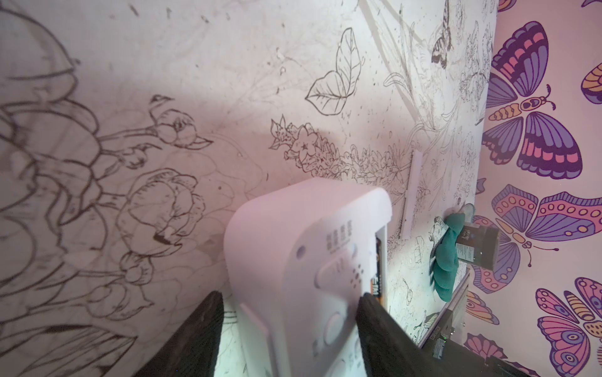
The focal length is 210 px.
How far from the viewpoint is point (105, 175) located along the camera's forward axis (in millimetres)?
70

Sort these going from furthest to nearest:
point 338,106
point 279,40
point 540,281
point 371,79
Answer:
1. point 540,281
2. point 371,79
3. point 338,106
4. point 279,40

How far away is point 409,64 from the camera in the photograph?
21.0 cm

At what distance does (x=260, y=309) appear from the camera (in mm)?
76

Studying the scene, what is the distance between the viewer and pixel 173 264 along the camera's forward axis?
0.087 metres

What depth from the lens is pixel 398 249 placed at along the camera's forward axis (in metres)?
0.240

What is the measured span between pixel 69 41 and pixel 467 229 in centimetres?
50.6

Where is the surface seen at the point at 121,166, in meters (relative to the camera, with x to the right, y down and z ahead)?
(-0.058, -0.006, 0.073)

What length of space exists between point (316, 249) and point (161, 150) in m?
0.067

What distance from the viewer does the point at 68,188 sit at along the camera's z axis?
2.56 inches

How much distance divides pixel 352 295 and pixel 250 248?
0.049 m

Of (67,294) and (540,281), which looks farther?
(540,281)

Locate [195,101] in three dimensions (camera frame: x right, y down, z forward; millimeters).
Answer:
(-39, -32, 86)

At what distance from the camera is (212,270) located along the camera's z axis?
9.8cm

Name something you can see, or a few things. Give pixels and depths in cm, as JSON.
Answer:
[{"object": "glove", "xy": [445, 258], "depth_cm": 32.8}, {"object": "alarm", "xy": [293, 235], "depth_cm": 6.8}]

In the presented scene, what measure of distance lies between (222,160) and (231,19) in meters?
0.058

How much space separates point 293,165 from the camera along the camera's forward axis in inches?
4.88

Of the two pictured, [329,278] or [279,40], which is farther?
[279,40]
